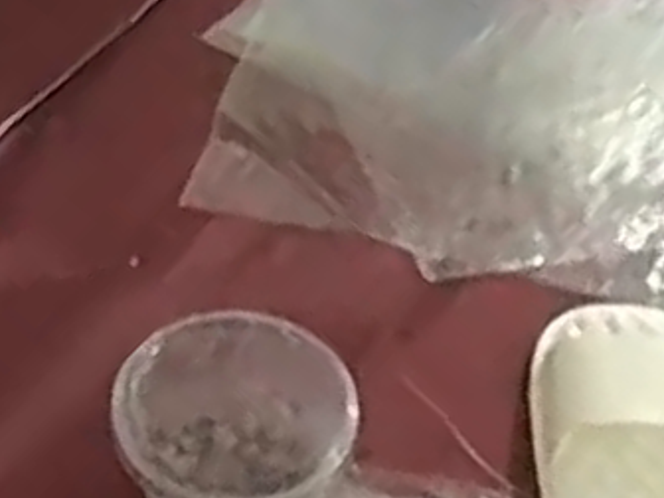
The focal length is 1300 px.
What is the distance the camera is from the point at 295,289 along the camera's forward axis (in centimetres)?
75.7

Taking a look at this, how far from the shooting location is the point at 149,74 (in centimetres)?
90.7

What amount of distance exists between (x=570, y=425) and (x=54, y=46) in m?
0.45

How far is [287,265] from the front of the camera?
77.6cm

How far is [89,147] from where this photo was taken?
2.760 feet

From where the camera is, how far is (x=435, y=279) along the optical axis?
2.569 feet

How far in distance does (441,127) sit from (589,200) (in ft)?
0.32

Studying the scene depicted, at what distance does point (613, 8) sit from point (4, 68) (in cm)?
44.2

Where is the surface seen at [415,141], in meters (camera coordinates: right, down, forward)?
(0.051, -0.069, 0.848)

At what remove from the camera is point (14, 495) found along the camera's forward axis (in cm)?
66.1

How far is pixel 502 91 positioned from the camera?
89.2cm

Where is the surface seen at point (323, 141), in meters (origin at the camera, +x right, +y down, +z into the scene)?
(-0.006, -0.069, 0.840)

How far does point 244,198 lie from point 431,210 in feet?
0.38

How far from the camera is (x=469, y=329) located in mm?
757

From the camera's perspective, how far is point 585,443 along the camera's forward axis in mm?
699

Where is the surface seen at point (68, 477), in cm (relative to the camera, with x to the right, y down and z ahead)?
(-13.5, 11.8, 67.0)
